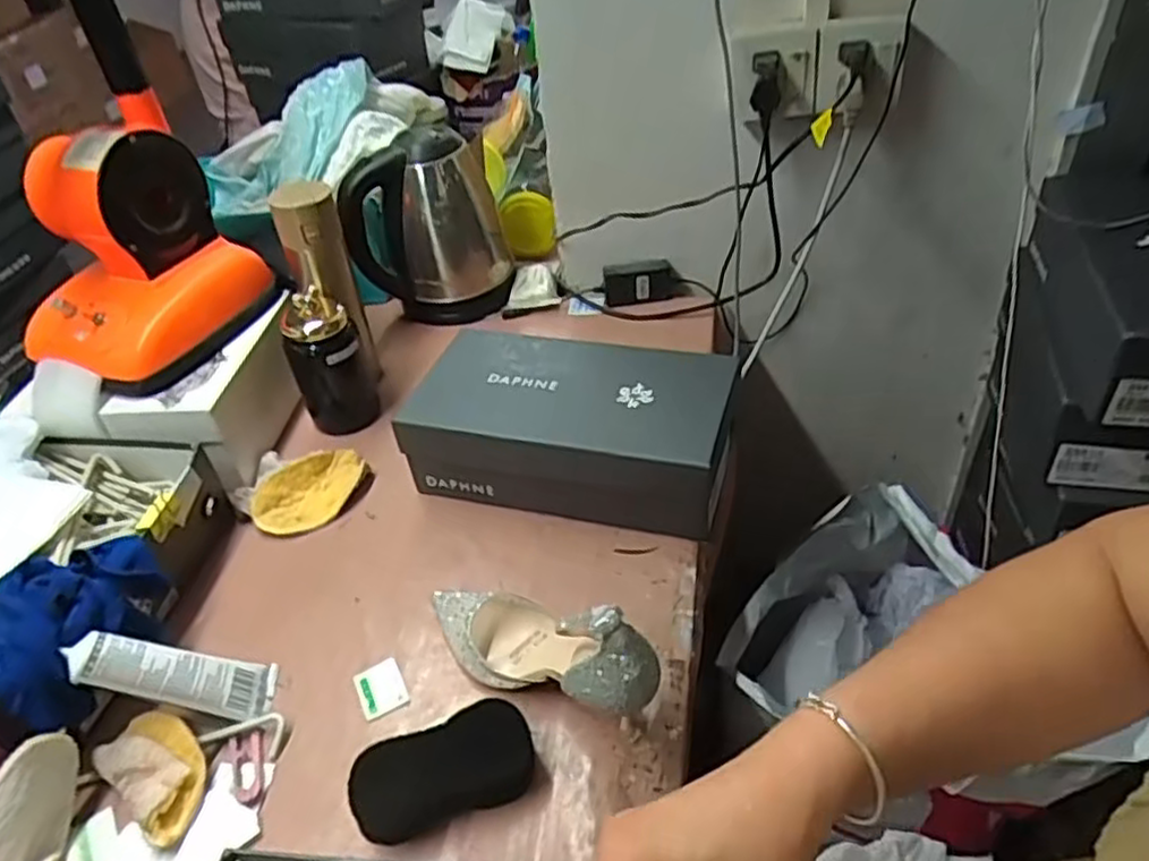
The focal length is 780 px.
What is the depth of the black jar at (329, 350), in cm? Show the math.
Edges: (307, 288), (359, 431)
Physical size: about 16.6 cm
Apparent size = sqrt((359 - 307)^2 + (431 - 288)^2) = 152 px
Depth = focal length * physical size / apparent size = 780 * 16.6 / 152 = 85.2 cm
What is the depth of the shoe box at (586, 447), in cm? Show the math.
Edges: (392, 420), (724, 469)
Physical size: about 32.6 cm
Apparent size = sqrt((724 - 392)^2 + (469 - 420)^2) = 336 px
Depth = focal length * physical size / apparent size = 780 * 32.6 / 336 = 75.7 cm
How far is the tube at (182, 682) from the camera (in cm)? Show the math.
Edges: (60, 651), (276, 691)
Physical size: about 16.7 cm
Apparent size = sqrt((276 - 60)^2 + (691 - 651)^2) = 220 px
Depth = focal length * physical size / apparent size = 780 * 16.7 / 220 = 59.2 cm
